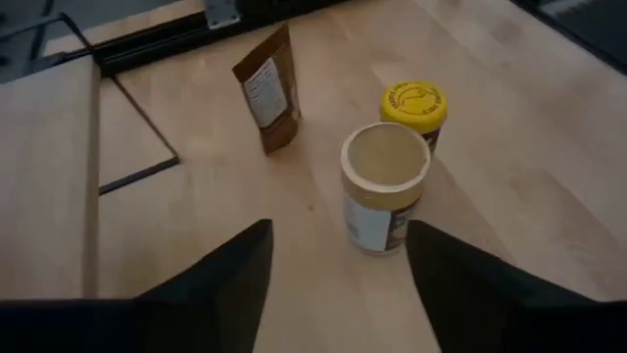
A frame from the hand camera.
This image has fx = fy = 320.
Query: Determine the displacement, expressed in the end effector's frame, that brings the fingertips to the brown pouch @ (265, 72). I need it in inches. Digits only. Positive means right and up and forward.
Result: [-2.3, 1.9, 8.3]
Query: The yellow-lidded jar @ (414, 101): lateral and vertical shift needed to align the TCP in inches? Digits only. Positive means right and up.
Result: [2.5, 1.2]
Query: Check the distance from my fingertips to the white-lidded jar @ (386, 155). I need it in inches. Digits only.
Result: 4.8
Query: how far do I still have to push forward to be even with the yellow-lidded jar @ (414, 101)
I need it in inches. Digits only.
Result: 5.6
